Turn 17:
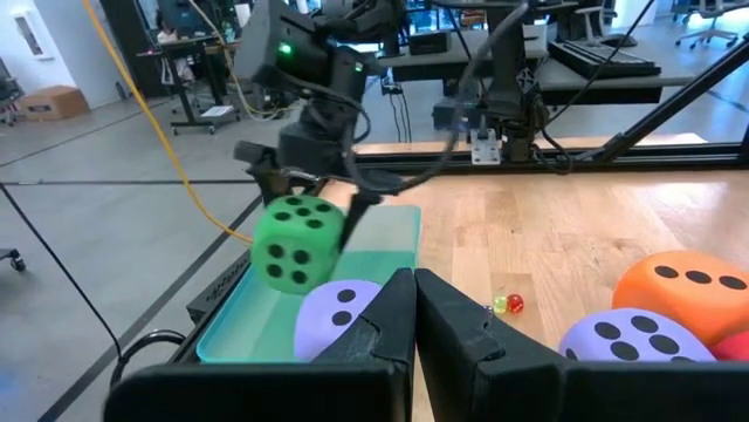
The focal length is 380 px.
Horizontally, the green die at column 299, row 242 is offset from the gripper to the left.
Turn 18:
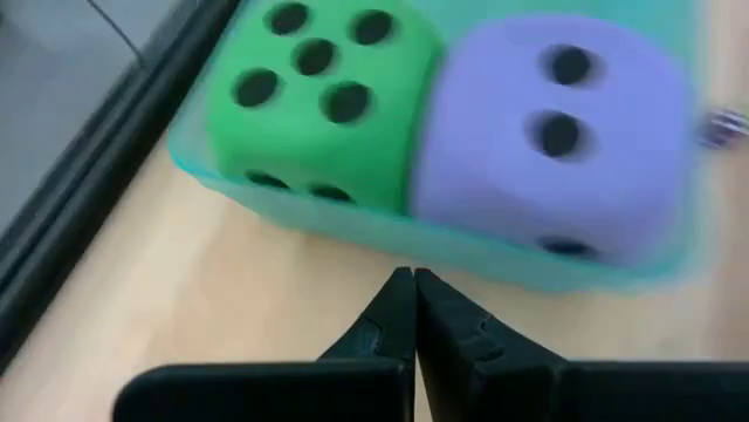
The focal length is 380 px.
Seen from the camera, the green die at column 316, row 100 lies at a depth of 12 centimetres.
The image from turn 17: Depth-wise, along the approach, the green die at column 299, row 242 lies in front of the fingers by 24 centimetres.
